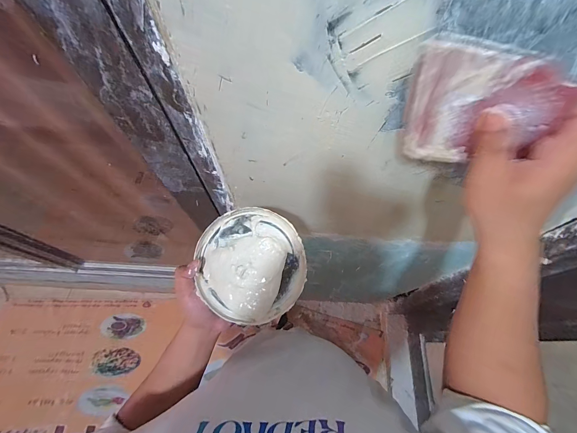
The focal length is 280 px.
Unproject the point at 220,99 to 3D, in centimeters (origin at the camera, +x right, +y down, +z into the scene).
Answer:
(-7.0, -11.9, 28.7)

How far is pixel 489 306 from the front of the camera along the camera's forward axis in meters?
0.29

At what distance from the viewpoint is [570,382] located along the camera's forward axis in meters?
0.55

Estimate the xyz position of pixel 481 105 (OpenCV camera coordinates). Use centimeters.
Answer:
(14.7, -8.5, 21.5)

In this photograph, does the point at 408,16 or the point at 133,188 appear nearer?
the point at 408,16

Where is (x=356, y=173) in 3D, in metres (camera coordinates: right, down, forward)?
(0.095, -0.060, 0.391)

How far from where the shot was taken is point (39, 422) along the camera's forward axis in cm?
117.5

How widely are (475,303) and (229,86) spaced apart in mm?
339

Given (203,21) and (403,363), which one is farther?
(403,363)

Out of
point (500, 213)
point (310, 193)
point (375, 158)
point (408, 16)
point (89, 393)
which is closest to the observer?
point (408, 16)

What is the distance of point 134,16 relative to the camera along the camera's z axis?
0.721 ft

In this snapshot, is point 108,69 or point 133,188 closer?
point 108,69

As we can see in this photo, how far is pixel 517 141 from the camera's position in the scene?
219 mm

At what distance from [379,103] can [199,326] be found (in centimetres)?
35.1

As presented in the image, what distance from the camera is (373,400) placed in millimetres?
311

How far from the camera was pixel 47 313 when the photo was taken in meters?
1.39

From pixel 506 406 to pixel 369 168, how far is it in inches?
11.84

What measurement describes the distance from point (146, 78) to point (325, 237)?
45.2 centimetres

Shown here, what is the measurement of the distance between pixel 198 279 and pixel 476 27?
385 mm

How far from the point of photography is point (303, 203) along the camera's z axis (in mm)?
481

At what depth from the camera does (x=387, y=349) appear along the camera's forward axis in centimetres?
131.5

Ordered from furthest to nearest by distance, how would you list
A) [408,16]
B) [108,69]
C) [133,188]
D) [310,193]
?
1. [133,188]
2. [310,193]
3. [108,69]
4. [408,16]

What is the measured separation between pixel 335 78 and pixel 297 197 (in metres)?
0.23
